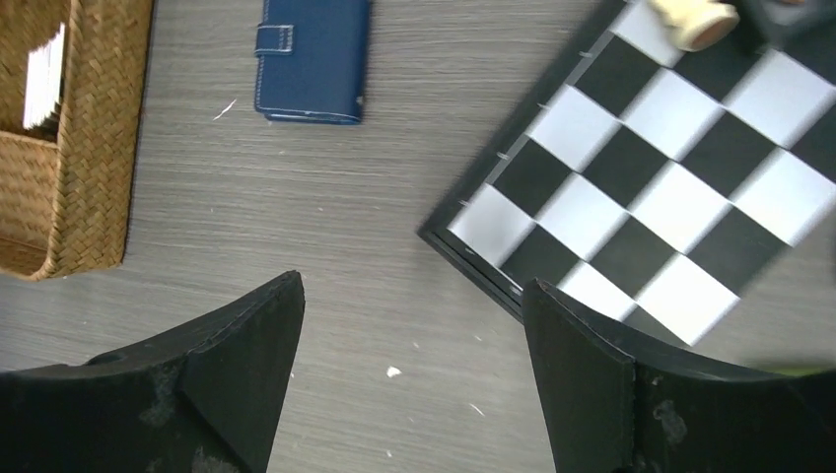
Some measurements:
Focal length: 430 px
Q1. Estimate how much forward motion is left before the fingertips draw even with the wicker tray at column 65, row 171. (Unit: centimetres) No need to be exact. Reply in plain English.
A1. Close to 15 centimeters.

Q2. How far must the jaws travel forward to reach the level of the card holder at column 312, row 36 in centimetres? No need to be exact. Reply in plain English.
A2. That'd be 21 centimeters.

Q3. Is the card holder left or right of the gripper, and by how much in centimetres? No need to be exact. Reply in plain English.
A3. Maybe 7 centimeters left.

